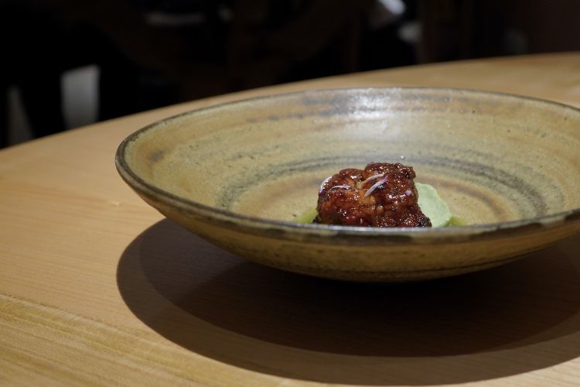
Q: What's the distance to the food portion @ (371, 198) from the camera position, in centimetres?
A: 57.6 cm
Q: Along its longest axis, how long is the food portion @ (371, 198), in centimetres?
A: 6.2 cm
